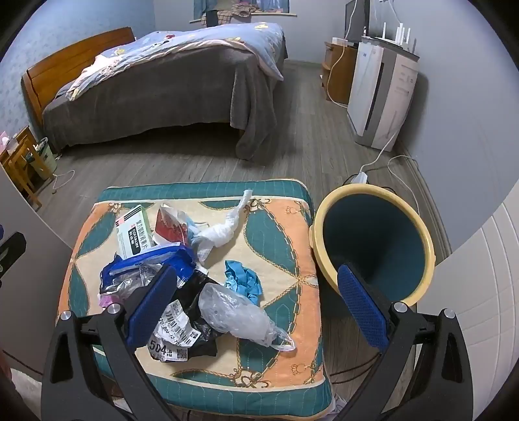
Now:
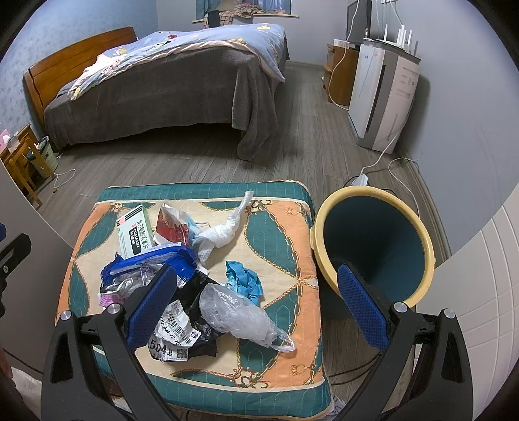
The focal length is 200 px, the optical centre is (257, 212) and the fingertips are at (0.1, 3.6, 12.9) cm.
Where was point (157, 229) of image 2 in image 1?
[156, 229]
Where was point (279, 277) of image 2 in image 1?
[279, 276]
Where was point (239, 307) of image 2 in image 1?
[238, 306]
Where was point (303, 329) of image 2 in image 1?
[303, 328]
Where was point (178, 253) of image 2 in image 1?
[177, 253]
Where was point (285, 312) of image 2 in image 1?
[284, 311]
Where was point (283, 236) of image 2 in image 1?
[282, 235]
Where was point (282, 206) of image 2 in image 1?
[281, 204]
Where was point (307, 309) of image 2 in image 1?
[307, 308]
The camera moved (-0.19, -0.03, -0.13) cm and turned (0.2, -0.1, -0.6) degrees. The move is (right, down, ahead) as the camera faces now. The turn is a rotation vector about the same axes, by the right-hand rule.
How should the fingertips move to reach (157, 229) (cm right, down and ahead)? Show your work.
In image 1: (156, 229)
Lens distortion: small
Corrected for the turn = (156, 229) rotated by (-0.2, 0.1, 0.6) degrees = (156, 229)
Shift in x = 156 - 157 = -1 px, too small to triangulate
Estimated depth ≈ 32.7 cm
Right of the camera ≈ -17.8 cm
Down from the camera ≈ 3.1 cm
From the fingertips = (right, down, depth) - fingertips = (-17.8, 3.1, 32.7) - (0.1, 3.6, 12.9) = (-17.9, -0.5, 19.8) cm
Between the fingers? no
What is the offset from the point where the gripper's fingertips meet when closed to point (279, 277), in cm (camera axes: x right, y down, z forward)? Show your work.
In image 1: (279, 276)
Lens distortion: small
Corrected for the turn = (279, 276) rotated by (-0.2, 0.1, 0.6) degrees = (279, 277)
Shift in x = 279 - 279 = 0 px, too small to triangulate
Estimated depth ≈ 28.6 cm
Right of the camera ≈ 3.4 cm
Down from the camera ≈ 9.8 cm
From the fingertips = (right, down, depth) - fingertips = (3.4, 9.8, 28.6) - (0.1, 3.6, 12.9) = (3.3, 6.2, 15.7) cm
Between the fingers? no
